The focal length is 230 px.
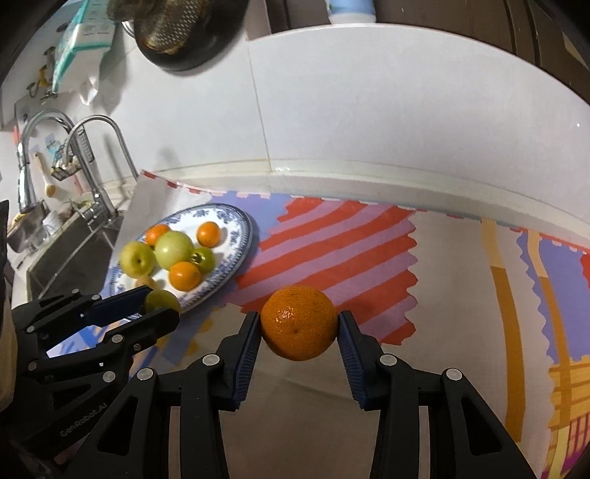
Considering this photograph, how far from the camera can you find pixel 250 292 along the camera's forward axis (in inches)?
8.74

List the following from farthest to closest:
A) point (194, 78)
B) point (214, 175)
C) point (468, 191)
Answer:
point (214, 175) > point (194, 78) > point (468, 191)

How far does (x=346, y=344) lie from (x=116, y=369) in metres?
0.112

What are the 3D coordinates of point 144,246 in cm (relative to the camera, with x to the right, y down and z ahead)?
(-19.2, 0.5, 24.9)

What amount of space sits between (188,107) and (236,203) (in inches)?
7.59

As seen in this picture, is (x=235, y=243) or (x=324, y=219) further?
(x=324, y=219)

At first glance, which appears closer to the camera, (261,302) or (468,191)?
(261,302)

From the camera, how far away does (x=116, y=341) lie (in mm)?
84

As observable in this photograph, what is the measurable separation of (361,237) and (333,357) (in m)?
0.147

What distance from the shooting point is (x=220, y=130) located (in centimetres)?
32.6

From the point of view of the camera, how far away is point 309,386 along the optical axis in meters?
0.143

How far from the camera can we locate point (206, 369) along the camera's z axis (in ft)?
0.221

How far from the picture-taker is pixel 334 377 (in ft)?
0.479

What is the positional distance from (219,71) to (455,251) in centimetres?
39.1

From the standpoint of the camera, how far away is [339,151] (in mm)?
285

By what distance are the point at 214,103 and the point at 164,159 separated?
0.638ft

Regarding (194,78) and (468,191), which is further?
(194,78)

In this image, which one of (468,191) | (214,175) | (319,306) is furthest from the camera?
(214,175)

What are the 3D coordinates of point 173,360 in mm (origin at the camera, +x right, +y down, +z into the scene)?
(-113, 109, 168)

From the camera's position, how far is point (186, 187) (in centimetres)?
39.4

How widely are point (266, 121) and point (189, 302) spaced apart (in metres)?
0.251

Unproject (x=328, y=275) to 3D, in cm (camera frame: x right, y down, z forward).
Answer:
(3.3, 3.6, 22.5)

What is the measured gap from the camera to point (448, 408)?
44mm
